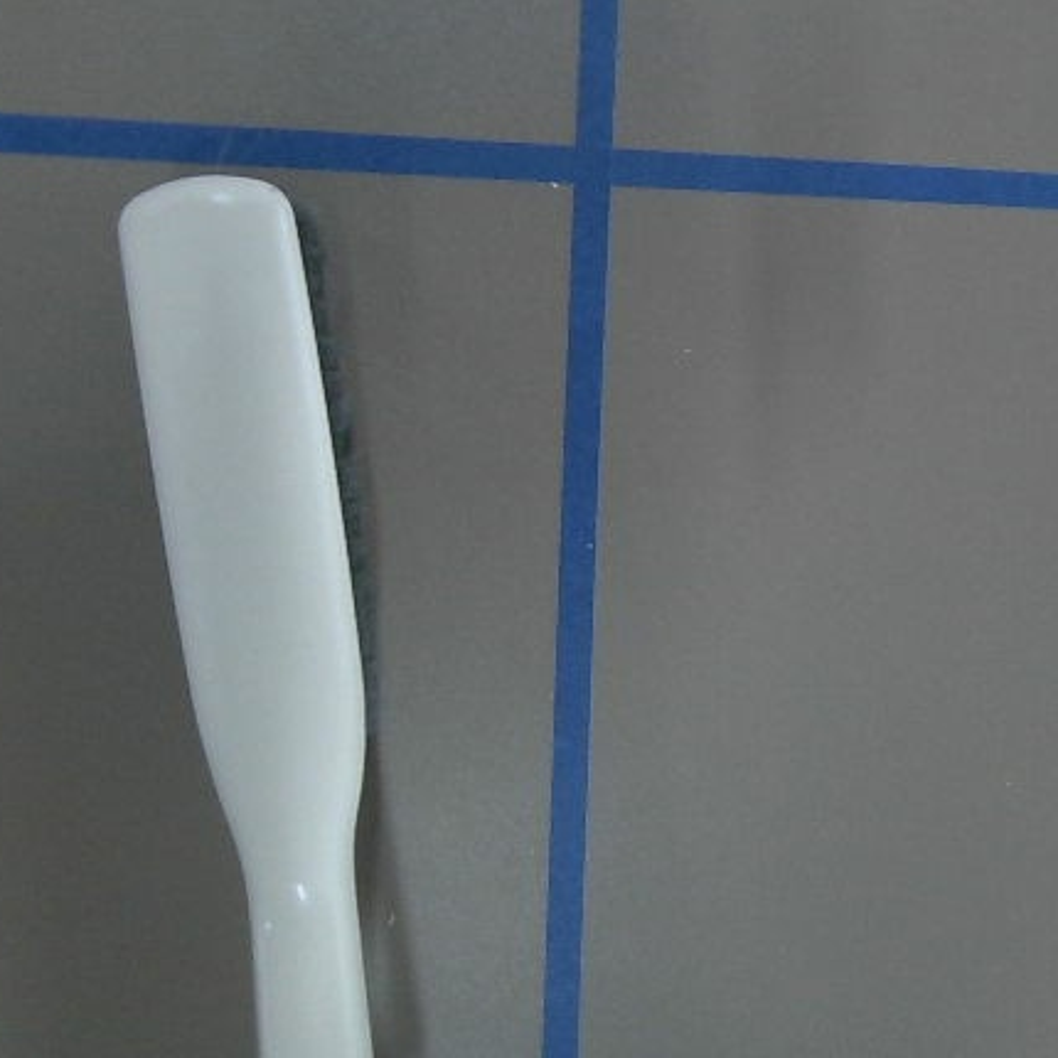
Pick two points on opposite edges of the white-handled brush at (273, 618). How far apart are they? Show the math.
Actual size ≈ 4.3 cm
Endpoints: (181, 633), (354, 605)
Size in pixels = sqrt((354 - 181)^2 + (633 - 605)^2) = 175 px
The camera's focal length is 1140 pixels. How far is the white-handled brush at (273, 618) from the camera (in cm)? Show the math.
Distance from the camera = focal length * actual size / size in pixels = 1140 * 4.3 / 175 = 28.0 cm
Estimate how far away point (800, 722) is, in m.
0.324
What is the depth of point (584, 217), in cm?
31.0
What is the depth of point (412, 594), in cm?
31.3
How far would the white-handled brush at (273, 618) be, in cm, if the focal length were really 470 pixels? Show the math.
Distance from the camera = focal length * actual size / size in pixels = 470 * 4.3 / 175 = 11.5 cm
